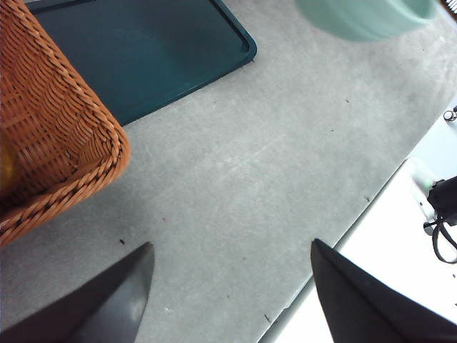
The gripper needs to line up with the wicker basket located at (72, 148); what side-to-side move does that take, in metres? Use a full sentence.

To line the gripper up with the wicker basket located at (72, 148), it needs to move 0.145 m to the left.

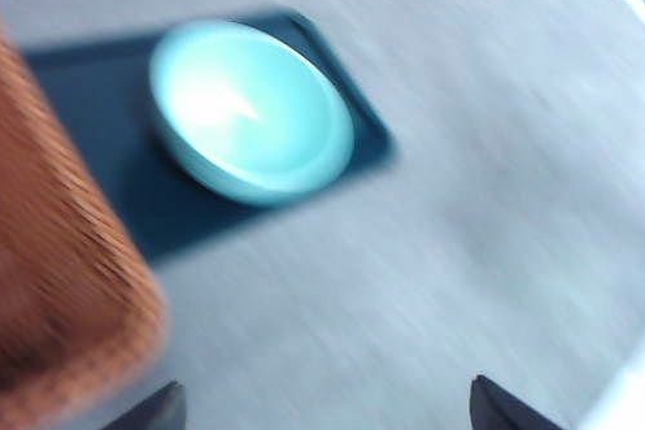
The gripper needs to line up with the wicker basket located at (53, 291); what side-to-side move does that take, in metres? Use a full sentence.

To line the gripper up with the wicker basket located at (53, 291), it needs to move 0.139 m to the left.

